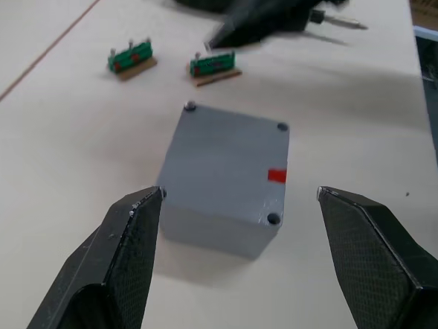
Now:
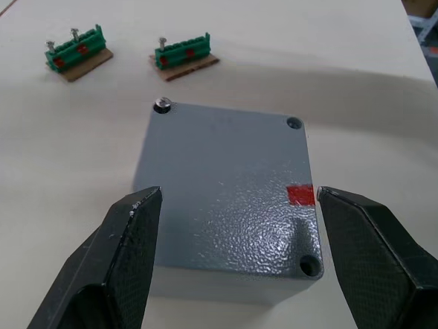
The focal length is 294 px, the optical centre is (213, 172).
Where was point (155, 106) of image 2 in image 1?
[184, 107]
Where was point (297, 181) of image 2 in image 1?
[277, 166]
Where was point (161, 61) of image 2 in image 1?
[194, 70]
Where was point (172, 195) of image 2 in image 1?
[190, 167]
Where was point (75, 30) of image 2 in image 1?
[131, 41]
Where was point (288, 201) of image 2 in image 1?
[267, 179]
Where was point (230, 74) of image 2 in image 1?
[248, 85]
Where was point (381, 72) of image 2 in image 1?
[380, 93]
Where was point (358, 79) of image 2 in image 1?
[358, 97]
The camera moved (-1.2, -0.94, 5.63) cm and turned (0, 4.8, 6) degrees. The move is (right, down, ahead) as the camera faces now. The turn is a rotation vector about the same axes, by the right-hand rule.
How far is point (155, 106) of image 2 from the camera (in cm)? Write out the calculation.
In image 1: (184, 107)
Lens distortion: small
Without the rotation = (184, 107) rotated by (0, -4.8, -6) degrees = (152, 111)
Shift in y = 111 - 106 = 5 px, too small to triangulate
Estimated depth ~ 13.4 cm
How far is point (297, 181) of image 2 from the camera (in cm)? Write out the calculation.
In image 1: (277, 166)
Lens distortion: small
Without the rotation = (277, 166) rotated by (0, -4.8, -6) degrees = (251, 161)
Shift in x = 251 - 297 = -46 px
Pixels from centre = 251 - 213 = 38 px
Depth = (focal length * move right - pixels from centre * move ahead) / shift = (294 * (-1.2) - 38 * 5.63) / (-46) = (-352.8 - 213.94) / (-46) = -566.74 / (-46) = 12.3 cm
